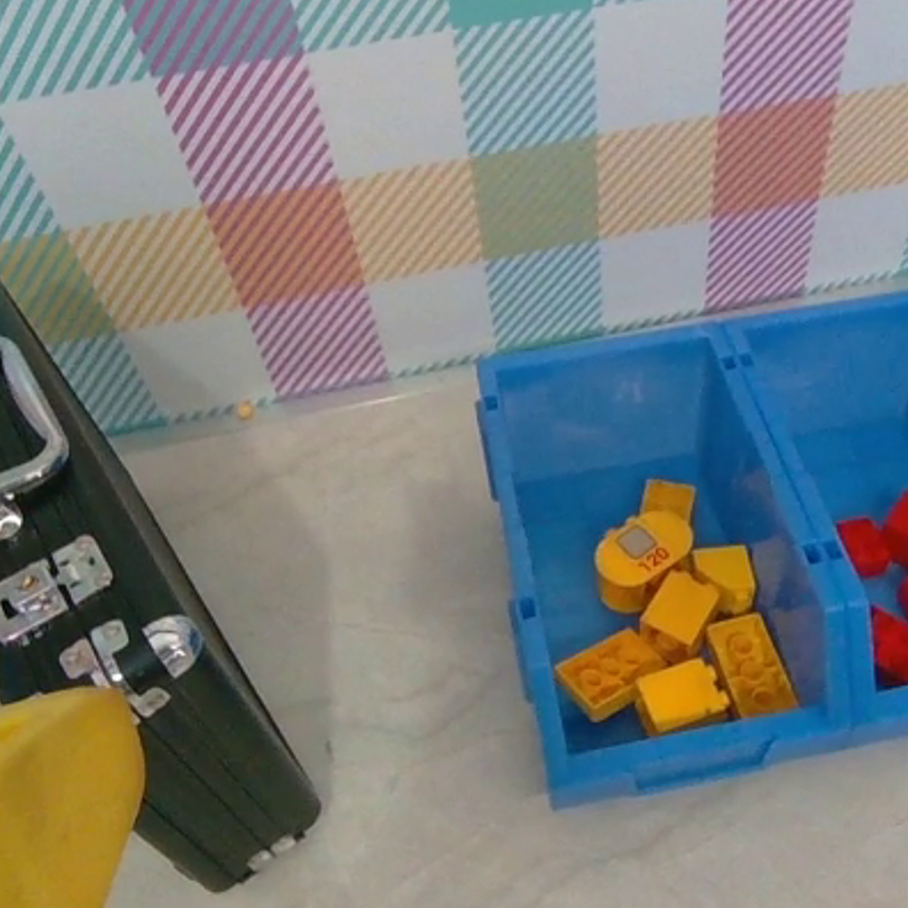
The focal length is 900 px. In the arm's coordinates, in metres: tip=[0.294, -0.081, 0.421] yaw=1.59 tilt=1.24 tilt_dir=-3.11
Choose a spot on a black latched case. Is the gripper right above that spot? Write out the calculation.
Black latched case: pixel (56, 578)
Where the gripper would land: below the picture
Gap right in the picture ≈ -0.191 m
Gap up in the picture ≈ 0.146 m
Picture right, in the arm's axes = (cos(yaw), sin(yaw)) = (cos(1.59), sin(1.59)) = (-0.019, 1.000)
Picture up, in the arm's axes = (-sin(yaw), cos(yaw)) = (-1.000, -0.019)
Move = gap right * picture right + gap up * picture up = -0.191 * (-0.019, 1.000) + 0.146 * (-1.000, -0.019) = (-0.142, -0.194) m
Target = tip + move = (0.294, -0.081) + (-0.142, -0.194) = (0.152, -0.275) m
Distance to move = sqrt((-0.142)^2 + (-0.194)^2) = 0.240 m
Lined up (within 0.02 m)? 0.240 >= 0.02, so no
